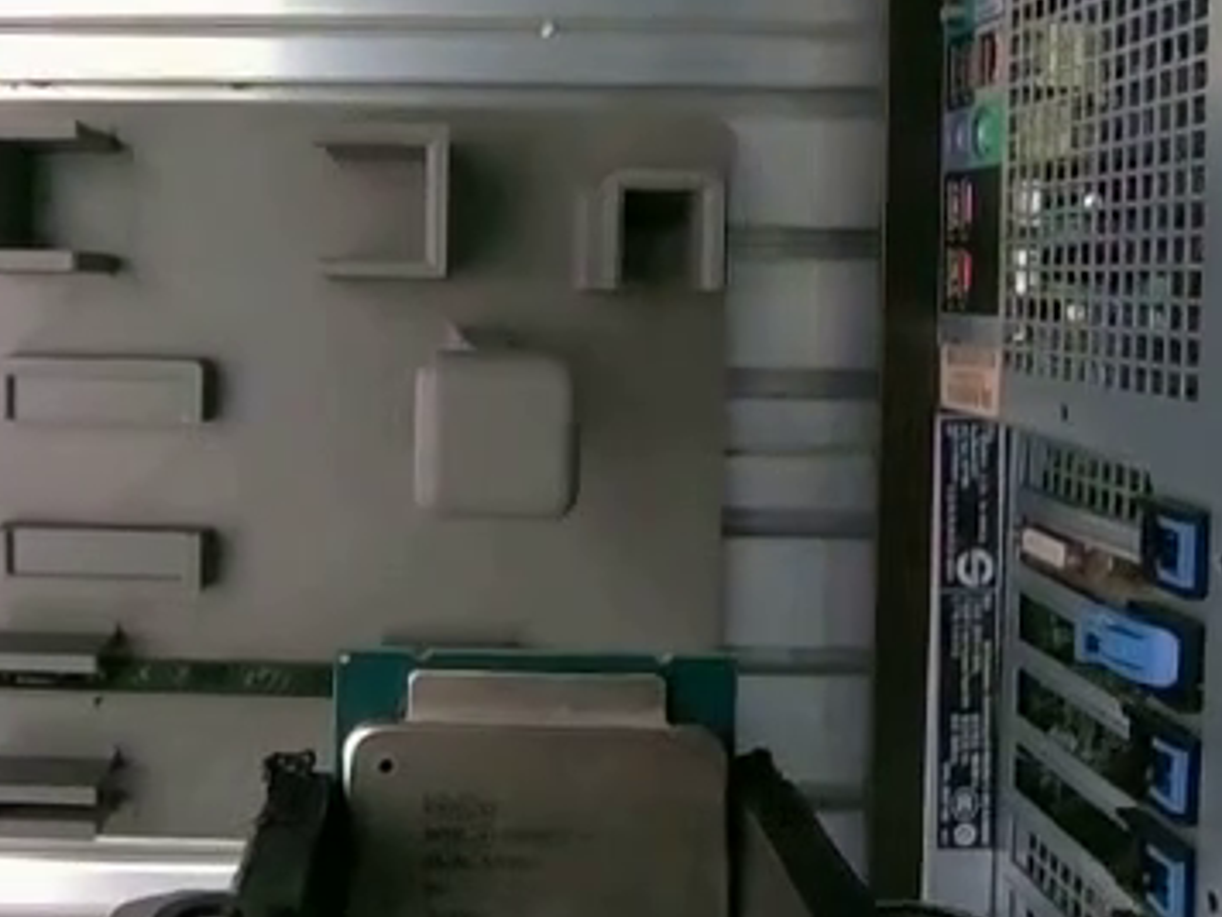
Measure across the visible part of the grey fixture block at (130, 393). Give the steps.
Real size ~ 5.6 cm
Endpoints: (5, 393), (207, 393)
Size in the image = 207 - 5 = 202 px
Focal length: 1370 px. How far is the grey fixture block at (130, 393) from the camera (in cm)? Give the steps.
Depth = focal length * real size / size in the image = 1370 * 5.6 / 202 = 38.0 cm
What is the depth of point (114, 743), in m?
0.383
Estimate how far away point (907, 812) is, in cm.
37.0
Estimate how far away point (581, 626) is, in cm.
38.1
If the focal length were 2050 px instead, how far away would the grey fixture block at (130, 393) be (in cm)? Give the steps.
Depth = focal length * real size / size in the image = 2050 * 5.6 / 202 = 56.8 cm
